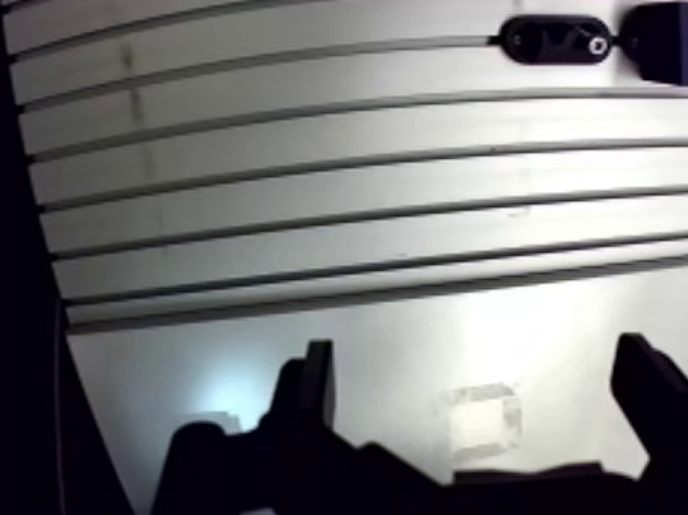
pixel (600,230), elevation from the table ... 0.00 m
